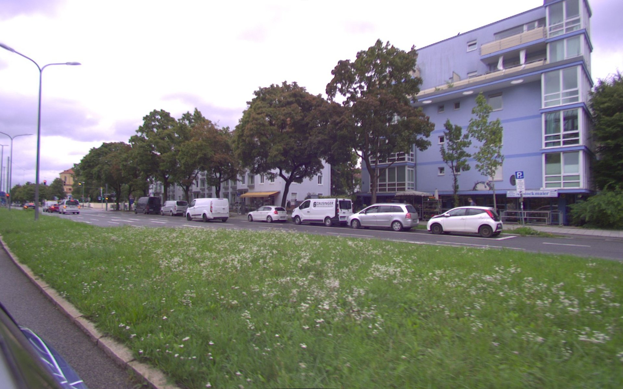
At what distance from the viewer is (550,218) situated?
22.0 metres

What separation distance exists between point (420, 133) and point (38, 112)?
26.4 m

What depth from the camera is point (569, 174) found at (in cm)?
2148

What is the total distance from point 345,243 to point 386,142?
17582 mm

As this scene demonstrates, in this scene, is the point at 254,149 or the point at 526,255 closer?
the point at 526,255

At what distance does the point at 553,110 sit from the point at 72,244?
2777 centimetres

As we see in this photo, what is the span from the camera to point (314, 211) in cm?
2303

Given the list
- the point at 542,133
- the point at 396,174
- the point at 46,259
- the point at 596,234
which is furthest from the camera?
the point at 396,174

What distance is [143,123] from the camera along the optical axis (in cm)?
4759

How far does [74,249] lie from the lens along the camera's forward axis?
8735 millimetres

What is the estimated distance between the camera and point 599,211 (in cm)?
1925

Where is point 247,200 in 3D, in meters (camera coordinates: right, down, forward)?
(-9.13, 1.07, 49.91)

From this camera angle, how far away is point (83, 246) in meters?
9.36

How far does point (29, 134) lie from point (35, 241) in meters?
44.0

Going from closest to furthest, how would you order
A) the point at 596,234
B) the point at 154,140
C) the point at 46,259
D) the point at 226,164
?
the point at 46,259 → the point at 596,234 → the point at 226,164 → the point at 154,140

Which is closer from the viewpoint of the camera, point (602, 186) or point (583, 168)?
point (583, 168)

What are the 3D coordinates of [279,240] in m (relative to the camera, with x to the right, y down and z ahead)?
(-0.81, 1.35, 9.59)

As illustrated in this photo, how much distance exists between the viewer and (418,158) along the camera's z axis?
1204 inches

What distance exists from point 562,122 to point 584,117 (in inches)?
52.9

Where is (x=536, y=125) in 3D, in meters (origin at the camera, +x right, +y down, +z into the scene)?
(17.07, -4.91, 24.07)

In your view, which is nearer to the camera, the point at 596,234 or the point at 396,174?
the point at 596,234

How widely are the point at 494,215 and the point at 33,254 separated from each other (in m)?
17.3

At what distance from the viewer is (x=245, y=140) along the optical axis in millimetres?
28912
